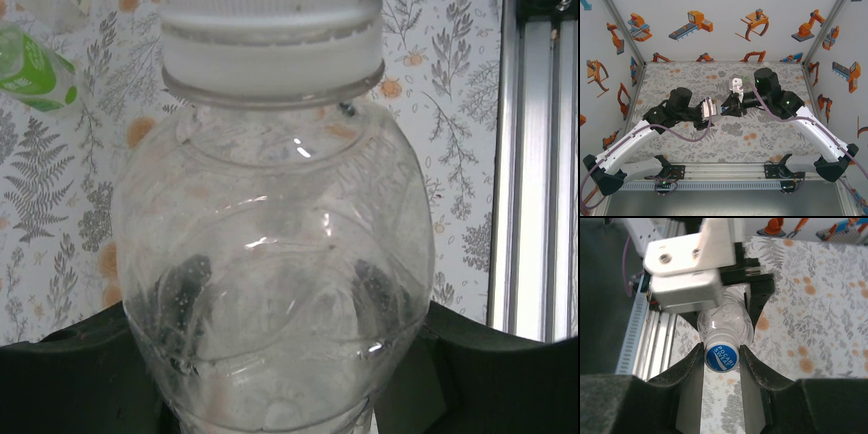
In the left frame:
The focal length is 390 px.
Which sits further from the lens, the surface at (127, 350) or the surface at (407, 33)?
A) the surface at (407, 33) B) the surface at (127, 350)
A)
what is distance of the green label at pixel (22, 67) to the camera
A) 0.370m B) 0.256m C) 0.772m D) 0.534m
A)
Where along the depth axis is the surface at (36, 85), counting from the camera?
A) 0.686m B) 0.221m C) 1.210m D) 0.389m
D)
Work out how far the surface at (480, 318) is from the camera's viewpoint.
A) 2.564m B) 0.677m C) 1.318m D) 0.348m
D)
